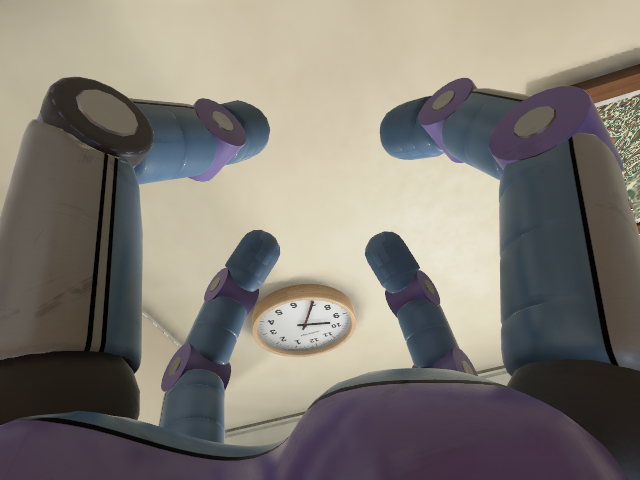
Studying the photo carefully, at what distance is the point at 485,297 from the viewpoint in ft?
3.60

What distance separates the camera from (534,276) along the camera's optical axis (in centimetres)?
6.1

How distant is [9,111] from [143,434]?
0.77m

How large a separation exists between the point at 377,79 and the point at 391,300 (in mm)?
542

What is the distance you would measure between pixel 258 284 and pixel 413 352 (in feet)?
0.27

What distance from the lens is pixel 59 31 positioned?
0.53 m

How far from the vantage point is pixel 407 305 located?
0.566 ft

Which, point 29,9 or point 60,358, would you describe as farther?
point 29,9

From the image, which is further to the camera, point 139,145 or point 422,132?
point 422,132

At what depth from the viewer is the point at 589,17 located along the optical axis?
1.942 feet

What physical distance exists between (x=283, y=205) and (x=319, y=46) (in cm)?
32.1

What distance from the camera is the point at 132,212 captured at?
73 millimetres

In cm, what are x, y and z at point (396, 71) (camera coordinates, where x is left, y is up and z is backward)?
(-13.0, 28.7, -61.7)

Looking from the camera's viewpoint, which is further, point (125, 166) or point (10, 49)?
point (10, 49)

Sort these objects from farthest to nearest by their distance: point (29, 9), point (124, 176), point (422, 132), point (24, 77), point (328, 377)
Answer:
point (328, 377) > point (24, 77) > point (29, 9) > point (422, 132) > point (124, 176)

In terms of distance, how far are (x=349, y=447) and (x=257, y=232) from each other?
0.16 m

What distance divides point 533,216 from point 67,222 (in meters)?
0.08

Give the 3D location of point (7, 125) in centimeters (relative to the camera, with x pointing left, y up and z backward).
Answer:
(52.5, 19.2, -60.9)

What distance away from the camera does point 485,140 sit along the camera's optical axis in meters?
0.09

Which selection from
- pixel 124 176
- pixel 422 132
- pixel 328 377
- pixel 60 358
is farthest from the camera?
pixel 328 377

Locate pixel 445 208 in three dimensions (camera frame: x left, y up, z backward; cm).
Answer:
(-29.1, 7.3, -83.9)

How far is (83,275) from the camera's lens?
0.06m

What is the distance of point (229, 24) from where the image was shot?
54.4cm
